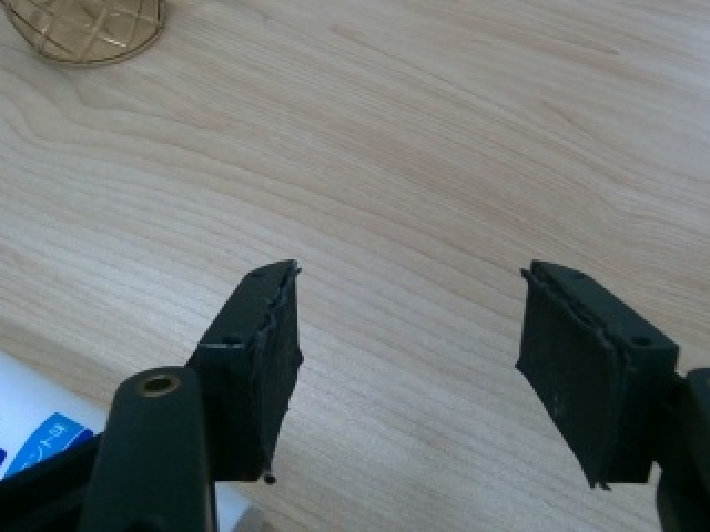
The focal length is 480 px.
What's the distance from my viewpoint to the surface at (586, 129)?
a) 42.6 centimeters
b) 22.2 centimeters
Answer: b
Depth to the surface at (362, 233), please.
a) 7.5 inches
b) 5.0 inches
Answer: a
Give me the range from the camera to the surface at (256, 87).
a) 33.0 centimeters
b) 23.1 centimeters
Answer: b
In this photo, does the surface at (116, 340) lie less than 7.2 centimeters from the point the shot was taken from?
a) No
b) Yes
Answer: a
